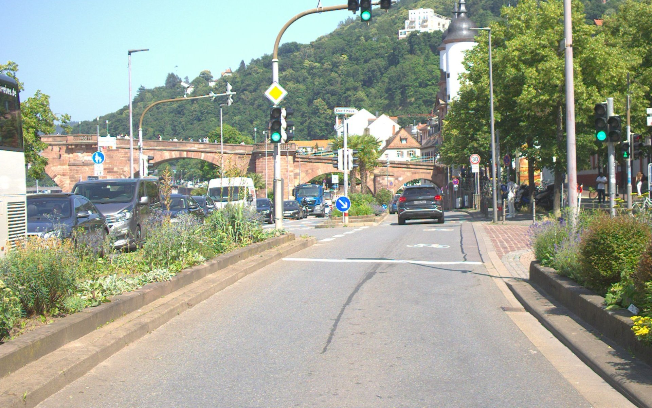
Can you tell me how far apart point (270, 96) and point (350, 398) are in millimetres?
19666

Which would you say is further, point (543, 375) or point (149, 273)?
point (149, 273)

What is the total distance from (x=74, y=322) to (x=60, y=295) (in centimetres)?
87

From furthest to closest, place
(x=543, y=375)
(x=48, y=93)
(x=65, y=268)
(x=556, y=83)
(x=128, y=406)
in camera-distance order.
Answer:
(x=556, y=83)
(x=48, y=93)
(x=65, y=268)
(x=543, y=375)
(x=128, y=406)

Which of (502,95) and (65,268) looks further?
(502,95)

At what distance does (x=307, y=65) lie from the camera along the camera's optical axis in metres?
27.4

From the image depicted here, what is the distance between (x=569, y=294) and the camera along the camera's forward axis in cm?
1395

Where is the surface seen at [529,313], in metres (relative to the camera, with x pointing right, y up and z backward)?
(2.41, -1.31, -13.59)

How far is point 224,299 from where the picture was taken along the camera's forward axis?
1478 cm

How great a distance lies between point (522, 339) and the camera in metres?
11.2

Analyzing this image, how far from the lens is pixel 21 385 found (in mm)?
8005

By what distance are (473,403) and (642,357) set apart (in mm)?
2118

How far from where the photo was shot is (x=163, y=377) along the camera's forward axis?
29.4ft

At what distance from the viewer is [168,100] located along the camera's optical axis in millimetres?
48246

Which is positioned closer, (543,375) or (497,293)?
(543,375)

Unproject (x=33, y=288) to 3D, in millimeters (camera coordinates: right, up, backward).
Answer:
(-2842, -860, -11400)

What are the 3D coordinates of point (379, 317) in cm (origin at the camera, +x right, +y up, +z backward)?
(62, -130, -1291)

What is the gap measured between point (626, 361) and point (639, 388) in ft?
3.69

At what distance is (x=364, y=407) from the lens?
7929mm

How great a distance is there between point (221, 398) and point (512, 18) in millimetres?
45144

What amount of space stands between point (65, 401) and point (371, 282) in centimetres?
951

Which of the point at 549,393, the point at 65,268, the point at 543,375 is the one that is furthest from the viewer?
the point at 65,268

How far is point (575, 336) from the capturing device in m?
11.1
